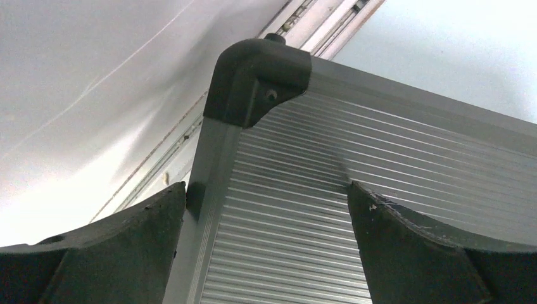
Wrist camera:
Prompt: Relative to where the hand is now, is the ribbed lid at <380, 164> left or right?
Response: Right.

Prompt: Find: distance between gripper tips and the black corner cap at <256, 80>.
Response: Approximately 5.7 cm.

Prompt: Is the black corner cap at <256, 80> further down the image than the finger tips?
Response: No.

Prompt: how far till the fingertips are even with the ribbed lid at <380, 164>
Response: Approximately 1.2 cm.

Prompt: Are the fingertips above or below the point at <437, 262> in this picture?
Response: Above.

